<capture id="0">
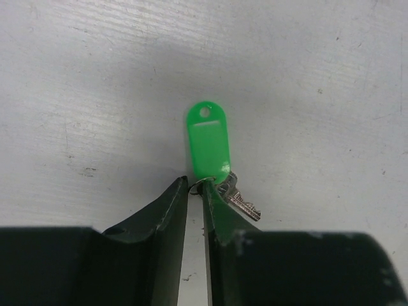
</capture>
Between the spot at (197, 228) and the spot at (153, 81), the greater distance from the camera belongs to the spot at (197, 228).
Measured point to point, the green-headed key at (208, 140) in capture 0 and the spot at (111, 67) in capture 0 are 6.3 centimetres apart.
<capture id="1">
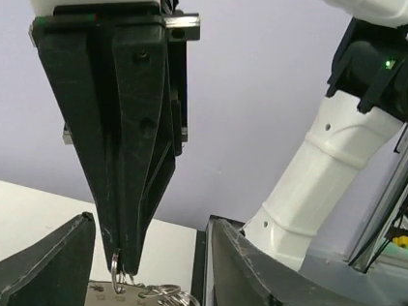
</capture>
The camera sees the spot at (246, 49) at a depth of 66.6 centimetres.
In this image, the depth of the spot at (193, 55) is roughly 67.0 centimetres.
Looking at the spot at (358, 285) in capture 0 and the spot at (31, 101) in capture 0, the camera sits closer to the spot at (358, 285) in capture 0.
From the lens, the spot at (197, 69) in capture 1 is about 67.8 centimetres away.
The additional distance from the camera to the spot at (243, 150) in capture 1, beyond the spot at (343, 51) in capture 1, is 33.6 centimetres.
